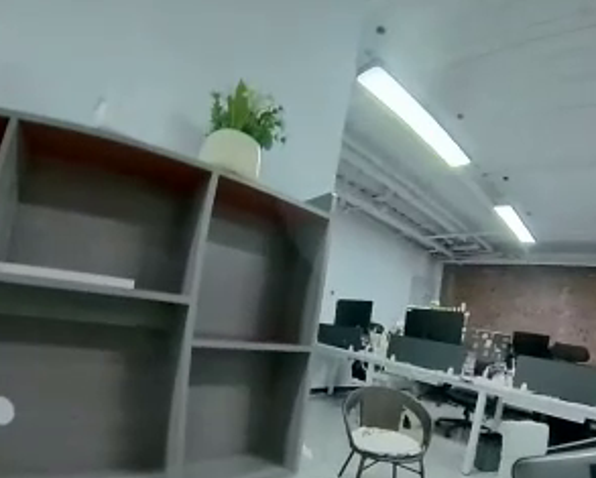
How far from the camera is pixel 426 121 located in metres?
1.938

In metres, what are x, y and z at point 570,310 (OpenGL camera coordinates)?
(3.878, -0.749, -3.358)

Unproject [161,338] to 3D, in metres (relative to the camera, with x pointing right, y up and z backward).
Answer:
(-0.257, -0.172, -0.529)

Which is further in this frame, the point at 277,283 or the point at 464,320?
the point at 464,320

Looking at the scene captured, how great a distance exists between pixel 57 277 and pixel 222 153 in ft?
1.012

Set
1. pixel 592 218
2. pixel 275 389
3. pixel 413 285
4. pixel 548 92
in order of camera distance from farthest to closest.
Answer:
pixel 413 285 > pixel 592 218 > pixel 548 92 > pixel 275 389

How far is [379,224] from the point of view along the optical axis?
14.965ft

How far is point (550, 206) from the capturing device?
3.068 meters

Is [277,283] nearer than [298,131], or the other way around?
[277,283]

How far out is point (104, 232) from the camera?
50.5 centimetres

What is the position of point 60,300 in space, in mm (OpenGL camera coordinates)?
(-388, -73, -436)

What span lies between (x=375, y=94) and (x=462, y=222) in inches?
118.62

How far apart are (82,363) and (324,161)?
2.267 feet

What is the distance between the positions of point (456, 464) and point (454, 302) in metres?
3.392

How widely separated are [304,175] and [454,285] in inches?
195.31

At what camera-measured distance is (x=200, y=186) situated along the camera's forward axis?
536mm

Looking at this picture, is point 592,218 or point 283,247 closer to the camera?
point 283,247

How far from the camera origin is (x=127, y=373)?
48.3cm

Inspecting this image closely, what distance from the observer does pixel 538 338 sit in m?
3.306

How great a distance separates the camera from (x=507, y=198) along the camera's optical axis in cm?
325.8

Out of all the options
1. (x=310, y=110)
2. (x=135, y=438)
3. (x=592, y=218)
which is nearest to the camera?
(x=135, y=438)

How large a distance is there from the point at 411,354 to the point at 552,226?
2914mm

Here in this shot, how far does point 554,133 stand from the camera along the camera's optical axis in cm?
210.4
